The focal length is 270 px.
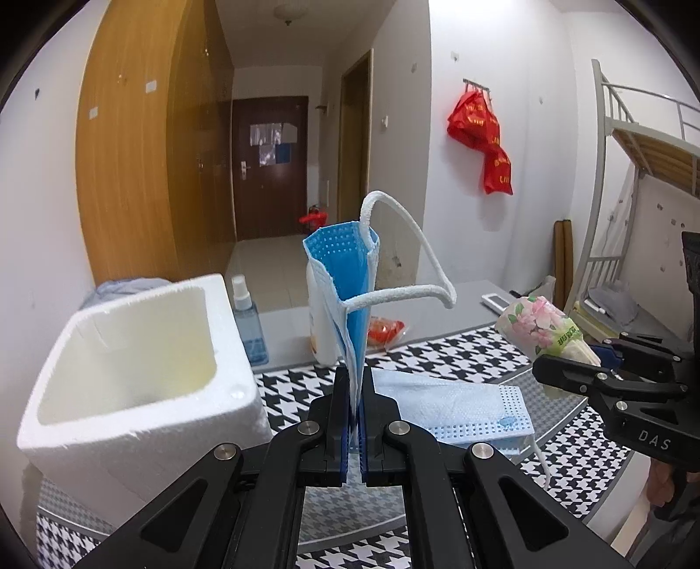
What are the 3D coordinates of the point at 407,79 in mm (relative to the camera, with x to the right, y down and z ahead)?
(321, -1296, 1123)

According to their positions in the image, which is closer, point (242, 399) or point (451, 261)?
point (242, 399)

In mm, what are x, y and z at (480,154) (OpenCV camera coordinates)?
(720, -845, 1220)

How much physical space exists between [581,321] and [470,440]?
1.517 m

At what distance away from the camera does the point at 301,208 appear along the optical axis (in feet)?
11.765

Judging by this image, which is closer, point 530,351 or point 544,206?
point 530,351

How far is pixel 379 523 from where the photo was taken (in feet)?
0.586

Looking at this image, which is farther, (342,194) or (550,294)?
(342,194)

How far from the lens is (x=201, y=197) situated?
1.614 m

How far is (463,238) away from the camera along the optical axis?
1456mm

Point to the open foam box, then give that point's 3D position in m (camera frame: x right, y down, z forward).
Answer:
(131, 350), at (-0.217, 0.045, 0.196)

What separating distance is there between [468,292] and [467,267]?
1.108m

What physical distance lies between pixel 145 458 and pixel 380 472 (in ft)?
0.390

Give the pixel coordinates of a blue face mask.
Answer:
(350, 298)

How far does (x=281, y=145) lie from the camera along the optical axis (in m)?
3.063

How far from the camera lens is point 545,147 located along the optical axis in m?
1.311

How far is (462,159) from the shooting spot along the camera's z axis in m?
1.209

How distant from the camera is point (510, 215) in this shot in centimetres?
149.1

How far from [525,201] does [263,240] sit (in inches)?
125.61
